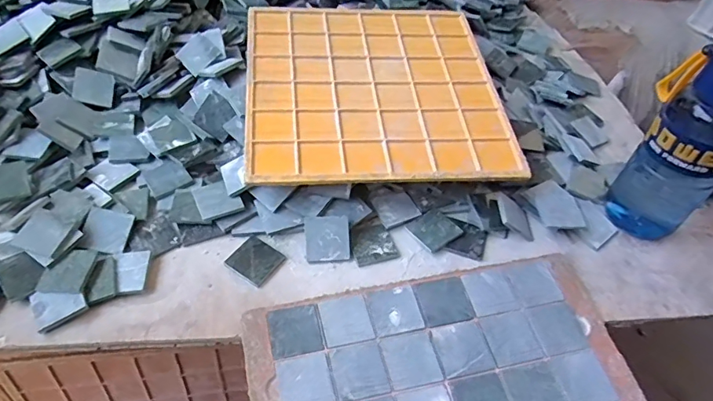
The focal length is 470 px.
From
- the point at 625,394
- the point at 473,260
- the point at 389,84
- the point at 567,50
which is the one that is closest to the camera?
the point at 625,394

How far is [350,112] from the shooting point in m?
0.577

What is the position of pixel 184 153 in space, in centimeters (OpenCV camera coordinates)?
(-21.4, -5.7, 57.4)

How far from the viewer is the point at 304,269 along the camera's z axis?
51.3 centimetres

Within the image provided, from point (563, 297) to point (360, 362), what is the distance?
0.229 meters

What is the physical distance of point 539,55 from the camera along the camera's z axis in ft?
2.812

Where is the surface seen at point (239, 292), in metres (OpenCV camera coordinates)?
(-0.124, 0.097, 0.481)

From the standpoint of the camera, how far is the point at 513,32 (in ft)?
2.911

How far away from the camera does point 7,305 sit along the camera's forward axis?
0.448 m

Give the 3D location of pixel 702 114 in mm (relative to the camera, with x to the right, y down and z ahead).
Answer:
(334, -82, 481)

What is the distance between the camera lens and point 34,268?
462 millimetres

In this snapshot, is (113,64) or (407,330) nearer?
(407,330)

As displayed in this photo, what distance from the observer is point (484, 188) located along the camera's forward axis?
1.935 feet

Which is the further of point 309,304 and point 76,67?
point 76,67

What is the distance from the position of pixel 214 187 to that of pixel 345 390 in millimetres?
273

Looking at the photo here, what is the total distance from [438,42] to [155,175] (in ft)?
1.391

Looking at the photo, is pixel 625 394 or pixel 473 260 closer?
pixel 625 394

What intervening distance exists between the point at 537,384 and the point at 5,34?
0.768m

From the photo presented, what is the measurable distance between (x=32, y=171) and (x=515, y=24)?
2.706ft

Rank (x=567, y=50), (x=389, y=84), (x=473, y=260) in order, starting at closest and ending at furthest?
(x=473, y=260) → (x=389, y=84) → (x=567, y=50)

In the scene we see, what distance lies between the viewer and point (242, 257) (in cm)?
50.8

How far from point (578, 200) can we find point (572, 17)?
2.144 ft

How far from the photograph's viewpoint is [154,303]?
0.465m
